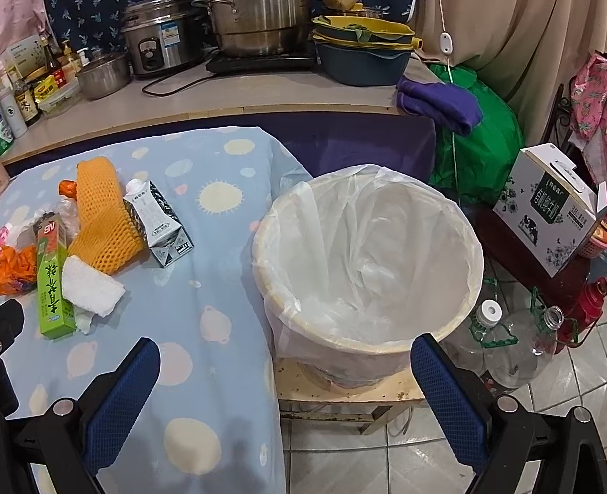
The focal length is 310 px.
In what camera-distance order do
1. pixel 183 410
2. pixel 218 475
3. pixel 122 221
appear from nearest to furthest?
pixel 218 475 < pixel 183 410 < pixel 122 221

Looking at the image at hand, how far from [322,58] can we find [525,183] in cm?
59.5

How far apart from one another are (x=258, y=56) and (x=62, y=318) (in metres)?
0.716

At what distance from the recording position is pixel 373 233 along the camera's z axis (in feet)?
1.494

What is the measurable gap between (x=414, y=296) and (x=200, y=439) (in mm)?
362

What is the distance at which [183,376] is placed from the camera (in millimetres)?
256

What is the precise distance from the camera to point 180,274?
334 millimetres

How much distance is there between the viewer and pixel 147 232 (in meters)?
0.317

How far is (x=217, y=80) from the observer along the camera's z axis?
2.235 feet

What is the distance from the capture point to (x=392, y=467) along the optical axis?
0.751 m

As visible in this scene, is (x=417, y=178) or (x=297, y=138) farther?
(x=417, y=178)

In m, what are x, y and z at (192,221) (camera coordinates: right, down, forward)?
(-0.145, -0.034, 0.388)

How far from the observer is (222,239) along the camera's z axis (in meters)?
0.370

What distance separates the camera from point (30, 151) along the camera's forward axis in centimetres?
56.5

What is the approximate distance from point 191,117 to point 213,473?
0.600 meters

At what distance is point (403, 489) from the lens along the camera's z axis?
2.297ft

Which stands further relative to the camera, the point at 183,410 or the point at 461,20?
the point at 461,20

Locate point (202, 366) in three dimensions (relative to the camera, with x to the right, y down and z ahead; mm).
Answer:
(-94, 112, 265)

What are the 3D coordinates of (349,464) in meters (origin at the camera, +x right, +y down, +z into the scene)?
(0.149, 0.663, 0.768)

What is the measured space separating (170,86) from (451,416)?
34.49 inches

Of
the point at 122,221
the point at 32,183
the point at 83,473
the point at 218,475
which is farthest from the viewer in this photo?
the point at 32,183

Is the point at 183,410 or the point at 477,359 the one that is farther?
the point at 477,359

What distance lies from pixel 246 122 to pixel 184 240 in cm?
35.4
